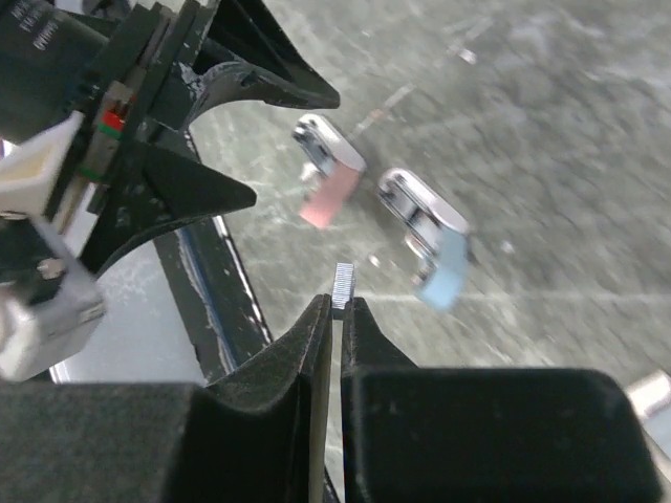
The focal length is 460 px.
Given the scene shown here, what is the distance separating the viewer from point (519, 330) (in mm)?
258

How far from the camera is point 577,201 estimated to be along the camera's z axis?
0.750 feet

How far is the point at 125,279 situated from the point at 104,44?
42.9cm

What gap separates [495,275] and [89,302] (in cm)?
20.8

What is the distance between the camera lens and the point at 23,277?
0.132 meters

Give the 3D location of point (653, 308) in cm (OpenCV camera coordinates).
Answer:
(15.5, 2.8, 21.3)

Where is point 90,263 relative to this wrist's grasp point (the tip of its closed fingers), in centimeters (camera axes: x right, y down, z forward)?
(-11.3, -1.2, 6.3)

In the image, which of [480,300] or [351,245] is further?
[351,245]

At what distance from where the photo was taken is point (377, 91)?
29.7 cm

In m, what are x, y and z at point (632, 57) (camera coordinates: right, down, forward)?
(0.140, -0.092, 0.205)

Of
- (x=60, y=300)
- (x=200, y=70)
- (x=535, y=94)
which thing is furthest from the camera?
(x=535, y=94)

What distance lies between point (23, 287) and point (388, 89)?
233 mm

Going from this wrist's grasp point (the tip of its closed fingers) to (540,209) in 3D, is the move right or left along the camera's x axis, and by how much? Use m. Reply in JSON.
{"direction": "right", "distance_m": 0.110}

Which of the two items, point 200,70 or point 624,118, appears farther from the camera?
point 624,118

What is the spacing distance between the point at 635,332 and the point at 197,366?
1.308 ft

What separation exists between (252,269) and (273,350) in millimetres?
315

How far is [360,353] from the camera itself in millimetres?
93

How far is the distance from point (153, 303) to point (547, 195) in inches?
17.07

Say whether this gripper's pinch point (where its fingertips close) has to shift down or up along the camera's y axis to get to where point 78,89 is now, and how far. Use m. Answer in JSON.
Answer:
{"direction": "up", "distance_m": 0.072}

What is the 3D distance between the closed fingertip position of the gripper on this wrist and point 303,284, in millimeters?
219

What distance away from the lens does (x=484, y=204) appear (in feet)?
0.856

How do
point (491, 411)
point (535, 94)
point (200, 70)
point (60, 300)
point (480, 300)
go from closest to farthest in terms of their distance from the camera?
point (491, 411) → point (60, 300) → point (200, 70) → point (535, 94) → point (480, 300)

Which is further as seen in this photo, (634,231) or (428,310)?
(428,310)

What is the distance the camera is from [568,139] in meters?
0.227

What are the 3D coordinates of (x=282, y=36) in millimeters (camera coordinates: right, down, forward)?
(-26, -105, 222)

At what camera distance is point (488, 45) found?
9.74 inches

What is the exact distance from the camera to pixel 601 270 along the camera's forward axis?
0.226 metres
